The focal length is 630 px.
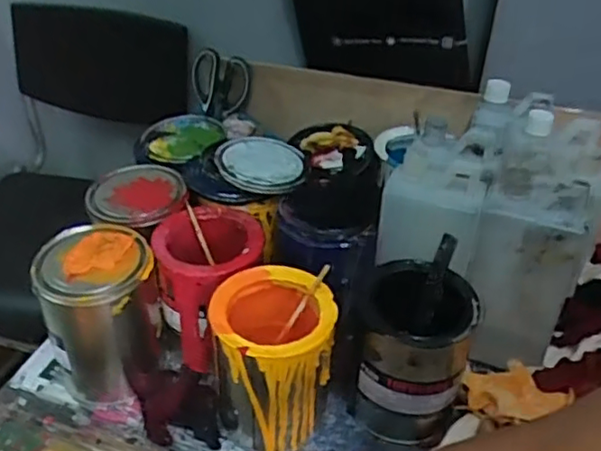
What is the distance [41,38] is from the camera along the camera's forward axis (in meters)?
1.030

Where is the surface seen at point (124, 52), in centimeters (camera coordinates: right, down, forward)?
(-28.2, -27.7, 101.6)

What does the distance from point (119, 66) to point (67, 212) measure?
0.837 ft

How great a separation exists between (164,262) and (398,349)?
233 mm

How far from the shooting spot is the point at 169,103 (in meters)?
1.061

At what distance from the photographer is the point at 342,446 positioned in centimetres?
60.2

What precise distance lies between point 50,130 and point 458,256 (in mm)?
830

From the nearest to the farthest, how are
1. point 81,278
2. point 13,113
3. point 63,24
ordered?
1. point 81,278
2. point 63,24
3. point 13,113

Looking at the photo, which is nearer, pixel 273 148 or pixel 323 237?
pixel 323 237

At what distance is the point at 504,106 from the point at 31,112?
0.805 meters

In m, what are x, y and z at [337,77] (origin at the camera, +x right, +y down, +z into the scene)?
(0.049, -0.193, 0.823)

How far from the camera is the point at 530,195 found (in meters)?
0.605

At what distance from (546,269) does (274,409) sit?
0.283 metres

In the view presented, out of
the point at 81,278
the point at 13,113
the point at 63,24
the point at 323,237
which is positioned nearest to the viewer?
the point at 81,278

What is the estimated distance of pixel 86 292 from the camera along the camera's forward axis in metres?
0.556

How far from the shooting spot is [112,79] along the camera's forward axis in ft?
3.446

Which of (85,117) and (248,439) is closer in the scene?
(248,439)

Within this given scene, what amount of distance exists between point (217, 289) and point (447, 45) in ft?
1.557

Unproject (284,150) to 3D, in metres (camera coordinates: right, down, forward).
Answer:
(-0.018, -0.086, 0.721)

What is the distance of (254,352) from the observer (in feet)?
1.685

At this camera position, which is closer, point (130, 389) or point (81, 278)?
point (81, 278)

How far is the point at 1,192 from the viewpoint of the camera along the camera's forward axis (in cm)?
104.3

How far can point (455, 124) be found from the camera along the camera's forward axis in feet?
2.922
